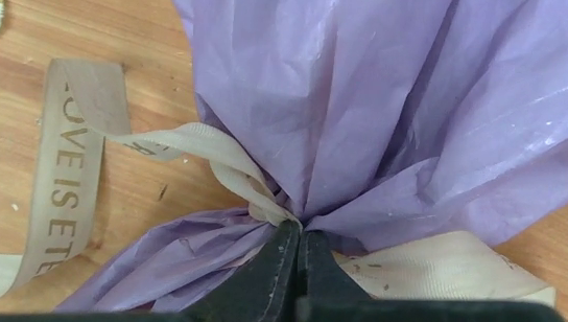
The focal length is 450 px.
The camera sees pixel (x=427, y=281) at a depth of 14.7 centimetres.
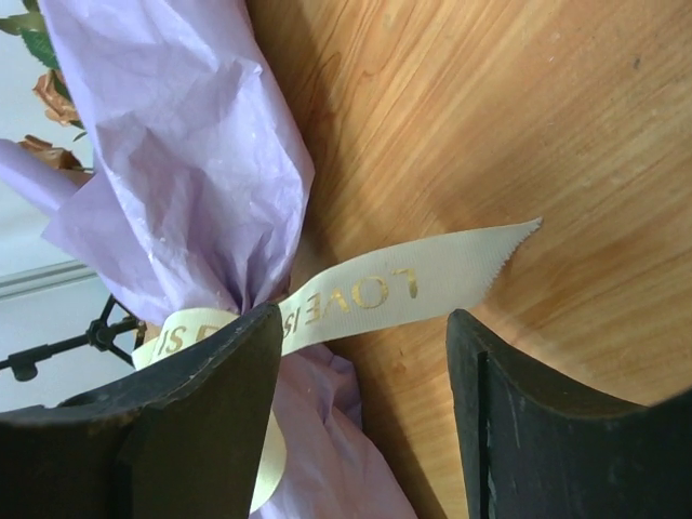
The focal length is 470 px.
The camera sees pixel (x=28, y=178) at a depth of 23.7 centimetres.
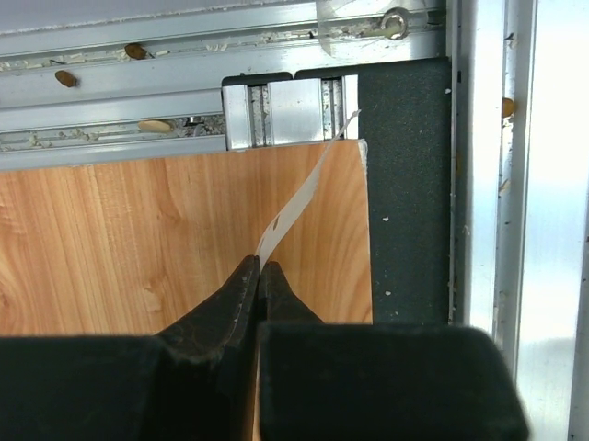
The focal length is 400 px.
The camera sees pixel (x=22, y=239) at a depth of 15.9 centimetres.
